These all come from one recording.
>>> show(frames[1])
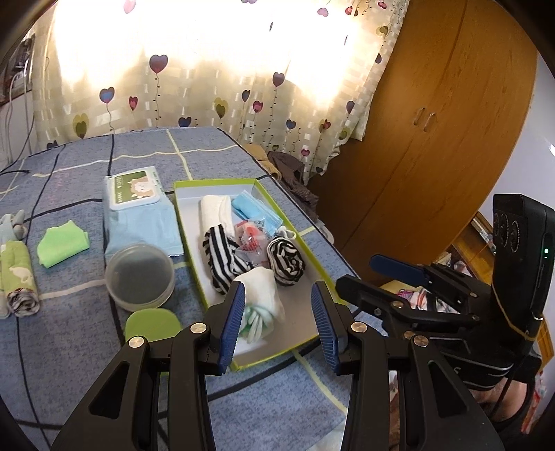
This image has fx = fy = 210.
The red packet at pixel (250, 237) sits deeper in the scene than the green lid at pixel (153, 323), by 14 cm.
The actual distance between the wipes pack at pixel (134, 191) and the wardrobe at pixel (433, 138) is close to 97 cm.
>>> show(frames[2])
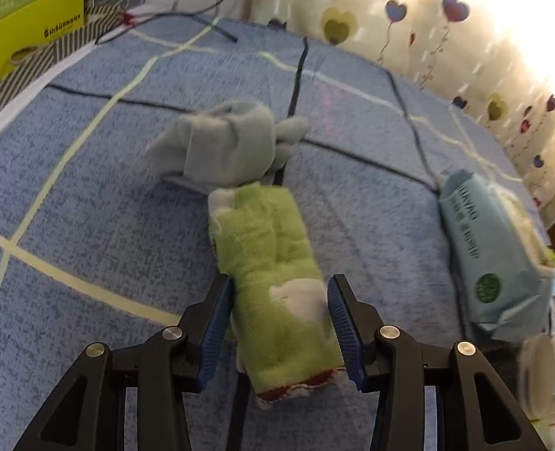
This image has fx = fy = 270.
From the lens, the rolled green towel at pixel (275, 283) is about 12 cm away.
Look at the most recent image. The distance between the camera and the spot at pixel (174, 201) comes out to 16 cm.
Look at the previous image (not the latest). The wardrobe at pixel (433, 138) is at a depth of 63 cm.
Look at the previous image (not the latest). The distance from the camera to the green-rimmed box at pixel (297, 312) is 25 cm.
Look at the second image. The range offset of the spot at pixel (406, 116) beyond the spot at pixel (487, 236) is 15 cm.
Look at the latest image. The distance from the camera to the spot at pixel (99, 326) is 11 cm.
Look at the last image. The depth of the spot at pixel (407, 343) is 7 cm.
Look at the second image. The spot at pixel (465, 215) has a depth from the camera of 20 cm.
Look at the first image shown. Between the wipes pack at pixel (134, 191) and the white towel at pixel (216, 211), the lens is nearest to the wipes pack.
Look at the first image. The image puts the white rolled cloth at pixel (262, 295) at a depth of 19 cm.
